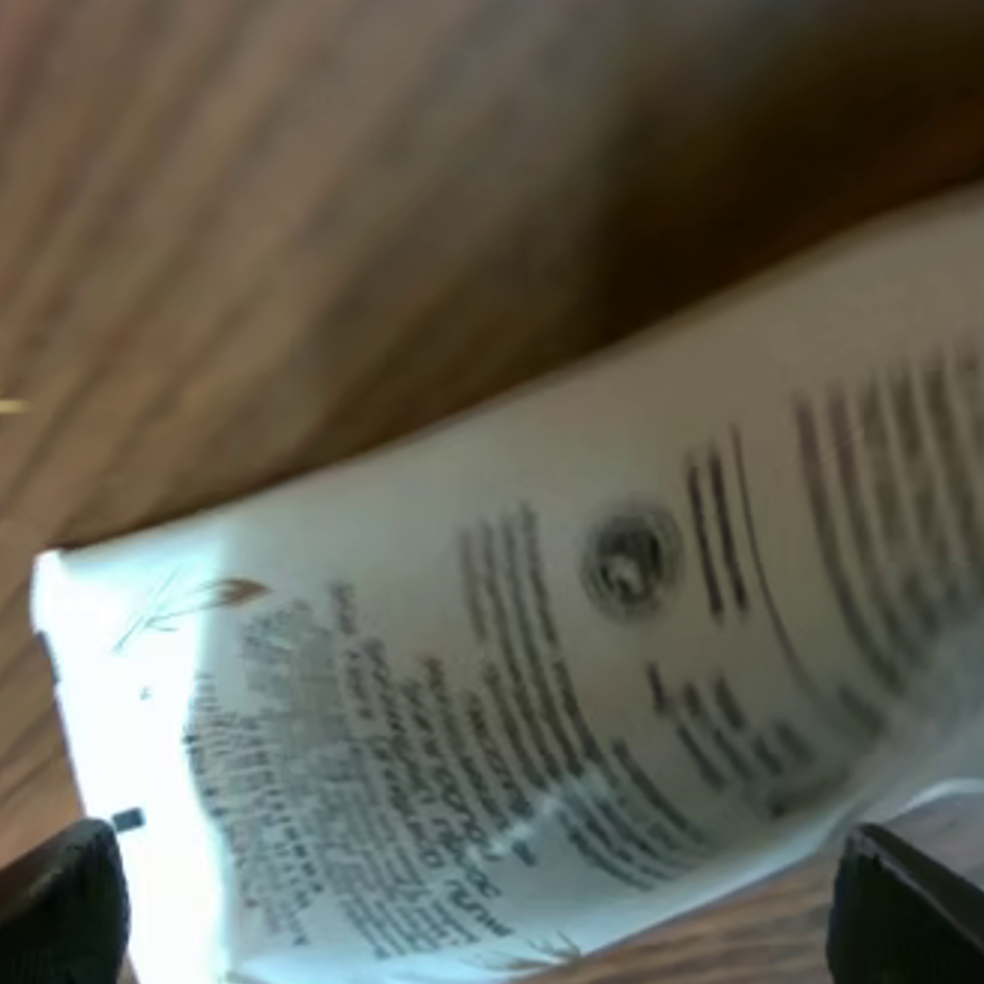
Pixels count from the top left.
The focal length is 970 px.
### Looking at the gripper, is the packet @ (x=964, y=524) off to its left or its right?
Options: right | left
right

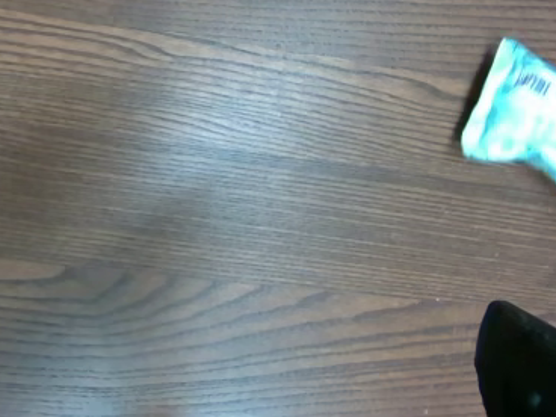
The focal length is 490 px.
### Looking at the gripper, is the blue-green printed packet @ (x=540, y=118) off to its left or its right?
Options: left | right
right

